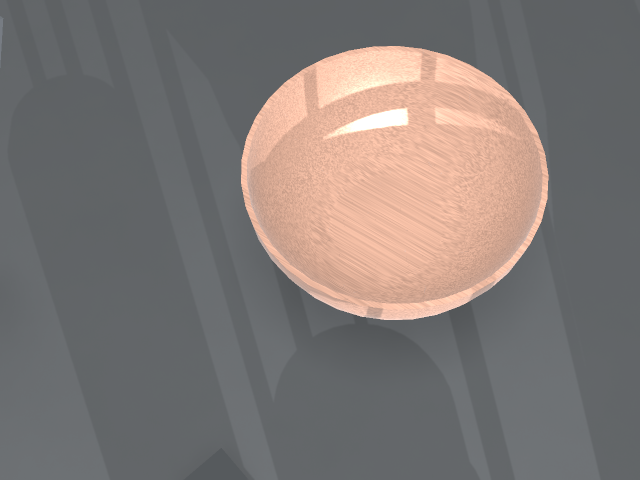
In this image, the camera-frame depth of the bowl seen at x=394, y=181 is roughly 0.564 m.
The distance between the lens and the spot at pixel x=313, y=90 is 0.538 m.
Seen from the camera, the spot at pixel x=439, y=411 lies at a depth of 0.505 m.
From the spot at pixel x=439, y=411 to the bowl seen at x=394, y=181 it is 0.140 m.
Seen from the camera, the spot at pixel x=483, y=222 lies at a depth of 0.539 m.
